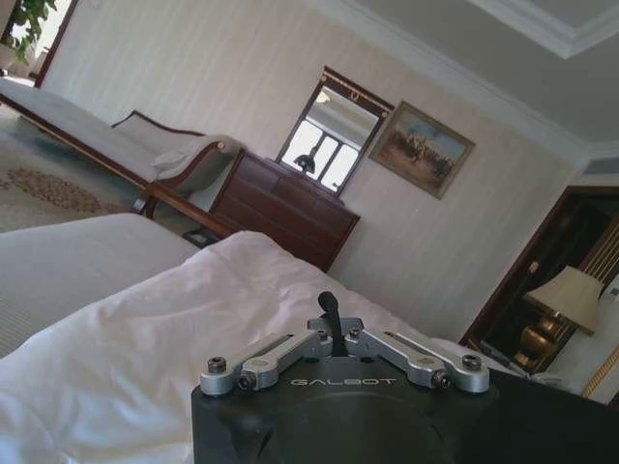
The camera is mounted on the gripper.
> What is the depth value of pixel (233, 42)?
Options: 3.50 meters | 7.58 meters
3.50 meters
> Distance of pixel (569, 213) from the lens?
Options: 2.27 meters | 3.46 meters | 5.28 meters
3.46 meters
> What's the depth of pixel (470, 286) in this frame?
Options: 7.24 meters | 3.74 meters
3.74 meters
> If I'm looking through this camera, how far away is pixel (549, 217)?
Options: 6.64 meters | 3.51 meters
3.51 meters
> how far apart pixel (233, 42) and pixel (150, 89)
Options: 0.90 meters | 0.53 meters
0.90 meters
